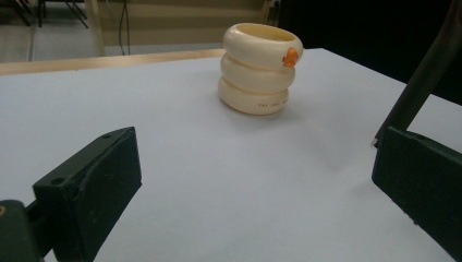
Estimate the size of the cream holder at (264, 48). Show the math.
Real size: about 12.9 cm
Edge pixels: (254, 114), (265, 25)
Apparent size = sqrt((265 - 254)^2 + (114 - 25)^2) = 90 px
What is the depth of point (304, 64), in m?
0.53
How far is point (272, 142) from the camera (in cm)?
28.2
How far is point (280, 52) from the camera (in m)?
0.27
